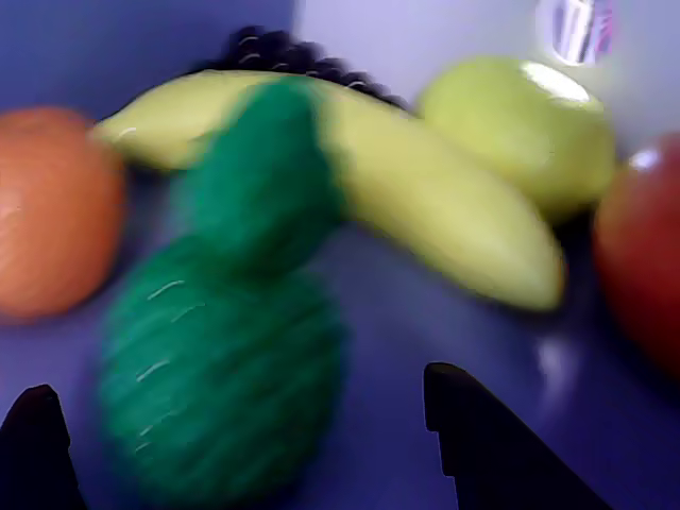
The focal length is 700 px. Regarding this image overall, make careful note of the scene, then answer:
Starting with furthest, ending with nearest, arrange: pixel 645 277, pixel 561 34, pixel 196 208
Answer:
1. pixel 561 34
2. pixel 645 277
3. pixel 196 208

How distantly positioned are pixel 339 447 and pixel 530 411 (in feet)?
0.17

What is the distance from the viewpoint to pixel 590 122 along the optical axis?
223mm

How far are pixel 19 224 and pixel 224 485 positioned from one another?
0.08 metres

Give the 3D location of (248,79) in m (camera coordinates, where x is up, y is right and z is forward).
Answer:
(0.057, -0.039, 0.229)

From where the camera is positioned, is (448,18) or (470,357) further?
(448,18)

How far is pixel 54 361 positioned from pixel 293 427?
74 millimetres

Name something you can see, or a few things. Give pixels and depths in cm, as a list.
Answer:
- yellow banana (426, 190): 19.8 cm
- green pineapple (230, 360): 11.2 cm
- yellow-green fruit (522, 122): 22.1 cm
- orange fruit (49, 211): 15.1 cm
- red fruit (644, 256): 16.9 cm

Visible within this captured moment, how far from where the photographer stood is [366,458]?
15.8 centimetres

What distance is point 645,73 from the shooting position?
0.23 meters

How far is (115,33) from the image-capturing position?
0.861 ft

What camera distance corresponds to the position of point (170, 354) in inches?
4.36

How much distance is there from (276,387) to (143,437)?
23 millimetres

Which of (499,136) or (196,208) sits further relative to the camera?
(499,136)

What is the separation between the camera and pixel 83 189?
15.8cm

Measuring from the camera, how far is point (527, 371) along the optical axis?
0.18 meters

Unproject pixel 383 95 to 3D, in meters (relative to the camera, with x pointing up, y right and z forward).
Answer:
(0.062, 0.007, 0.275)

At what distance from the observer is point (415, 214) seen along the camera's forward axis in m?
0.20
